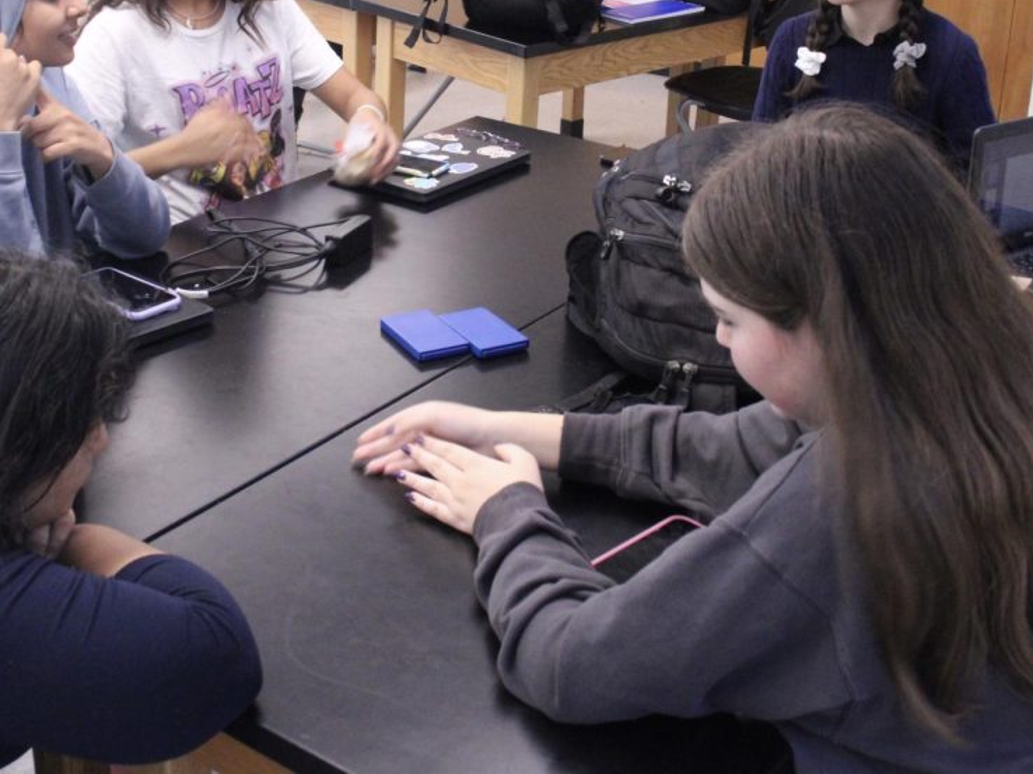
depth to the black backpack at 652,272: 2.3 m
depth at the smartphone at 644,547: 2.0 m
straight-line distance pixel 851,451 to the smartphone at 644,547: 0.4 m
